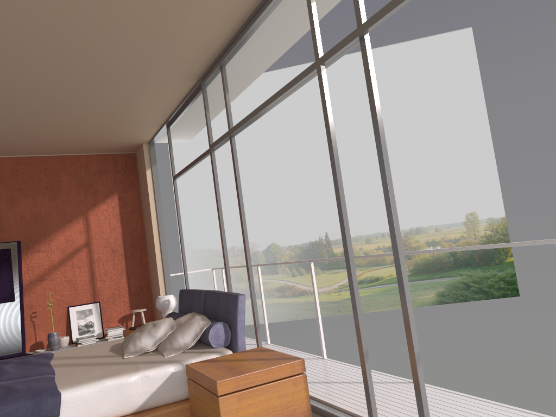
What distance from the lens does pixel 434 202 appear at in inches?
893

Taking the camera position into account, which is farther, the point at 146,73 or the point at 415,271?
the point at 415,271

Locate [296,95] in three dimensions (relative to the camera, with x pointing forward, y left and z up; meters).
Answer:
(24.46, -0.95, 5.75)

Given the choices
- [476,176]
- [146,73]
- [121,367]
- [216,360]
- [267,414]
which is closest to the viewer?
[267,414]

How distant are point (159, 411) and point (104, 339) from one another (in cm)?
444

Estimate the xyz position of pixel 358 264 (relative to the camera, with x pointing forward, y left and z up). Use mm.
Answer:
(23316, -3904, -2721)

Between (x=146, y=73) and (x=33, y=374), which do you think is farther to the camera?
(x=146, y=73)

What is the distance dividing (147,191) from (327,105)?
4.96 meters

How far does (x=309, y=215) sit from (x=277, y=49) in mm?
19439

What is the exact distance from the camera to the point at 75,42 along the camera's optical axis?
3982 mm

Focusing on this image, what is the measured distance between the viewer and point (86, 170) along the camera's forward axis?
7.62 meters

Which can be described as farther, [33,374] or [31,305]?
[31,305]

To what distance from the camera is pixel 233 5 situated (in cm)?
375

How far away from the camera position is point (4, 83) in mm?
4596

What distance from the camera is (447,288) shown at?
2237cm

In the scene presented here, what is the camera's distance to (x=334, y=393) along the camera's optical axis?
3.72 m

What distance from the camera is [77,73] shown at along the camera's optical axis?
4.60 metres

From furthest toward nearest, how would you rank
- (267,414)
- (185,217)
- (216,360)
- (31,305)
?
(185,217), (31,305), (216,360), (267,414)

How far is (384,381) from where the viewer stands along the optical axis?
3.86 meters

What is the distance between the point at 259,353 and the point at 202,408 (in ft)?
1.66

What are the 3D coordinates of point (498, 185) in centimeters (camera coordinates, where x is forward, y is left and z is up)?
(2211, -1013, 103)

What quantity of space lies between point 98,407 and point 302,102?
22.5m

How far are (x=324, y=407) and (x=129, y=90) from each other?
3.77 meters
